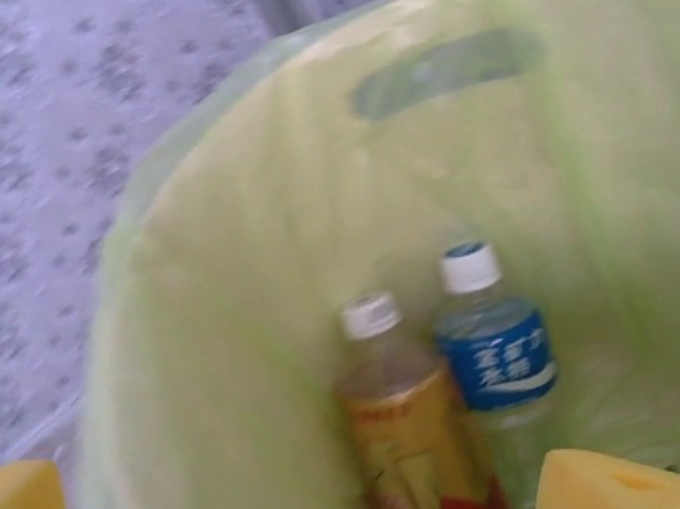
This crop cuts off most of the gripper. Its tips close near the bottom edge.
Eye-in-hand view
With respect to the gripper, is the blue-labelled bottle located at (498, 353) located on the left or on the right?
right
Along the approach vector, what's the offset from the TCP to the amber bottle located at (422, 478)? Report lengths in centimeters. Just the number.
17.9
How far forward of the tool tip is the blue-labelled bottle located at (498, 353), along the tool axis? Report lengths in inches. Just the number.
8.6
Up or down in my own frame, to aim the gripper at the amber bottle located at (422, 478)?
down
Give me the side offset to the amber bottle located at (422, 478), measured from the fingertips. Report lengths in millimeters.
67 to the right
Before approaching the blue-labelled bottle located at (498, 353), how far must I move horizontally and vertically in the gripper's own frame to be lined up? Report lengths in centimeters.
11.2 to the right, then 13.0 down
